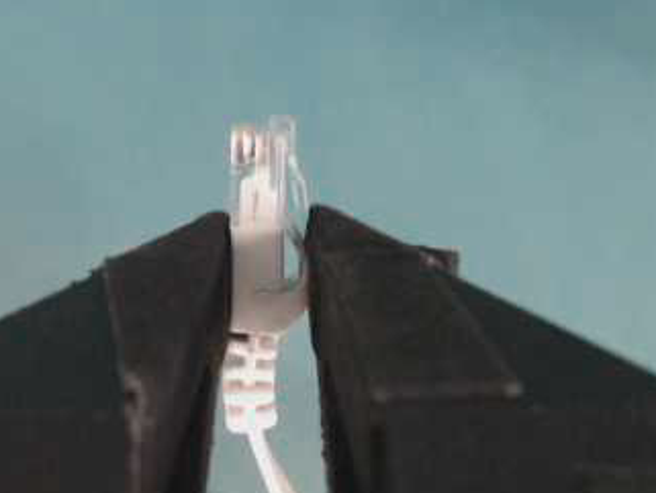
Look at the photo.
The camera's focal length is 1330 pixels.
What's the depth of the point at <182, 127> in this frame in mm? A rough figure will do. Reply in plain English. 234 millimetres, roughly.
Which has the larger depth value, the point at <552, 479> or the point at <135, 285>? Reply in plain English. Probably the point at <135, 285>.
Which object, the point at <481, 455> or the point at <393, 152>, has more distance to the camera? Reply in plain English. My answer is the point at <393, 152>.
Need the farther of the point at <43, 434> and the point at <5, 217> from the camera. Reply in plain English. The farther one is the point at <5, 217>.
What's the length of the vector from the point at <552, 479> to the point at <5, 217> in mm? A rough figure will do. Reply in plain English. Somewhere around 177 millimetres.
